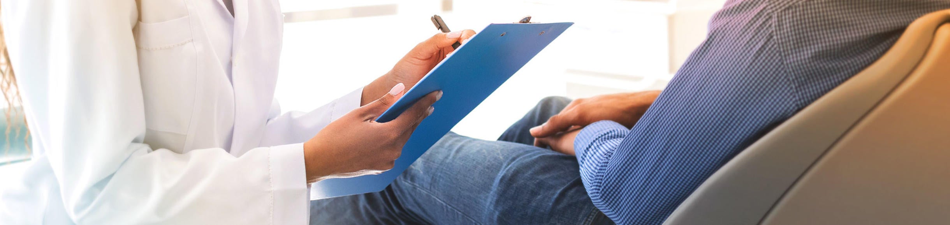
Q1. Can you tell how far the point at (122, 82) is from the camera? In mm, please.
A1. 672 mm

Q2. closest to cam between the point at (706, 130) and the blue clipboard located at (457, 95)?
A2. the point at (706, 130)

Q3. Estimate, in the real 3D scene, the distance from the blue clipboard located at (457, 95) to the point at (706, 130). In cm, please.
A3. 23.2 cm

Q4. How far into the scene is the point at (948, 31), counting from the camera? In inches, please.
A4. 22.8 in

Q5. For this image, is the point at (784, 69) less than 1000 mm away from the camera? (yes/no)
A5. yes

